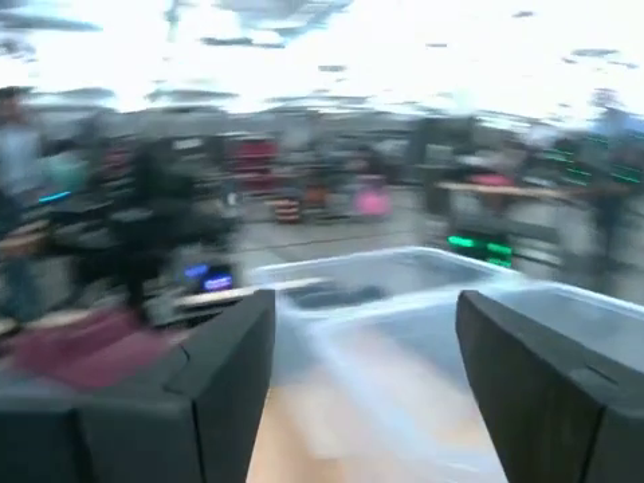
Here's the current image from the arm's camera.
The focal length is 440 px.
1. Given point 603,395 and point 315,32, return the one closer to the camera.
point 603,395
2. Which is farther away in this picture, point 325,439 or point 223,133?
point 223,133
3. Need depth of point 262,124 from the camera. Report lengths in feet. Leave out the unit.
12.8
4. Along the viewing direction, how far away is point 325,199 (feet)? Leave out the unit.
13.3
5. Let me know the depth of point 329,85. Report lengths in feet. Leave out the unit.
12.9
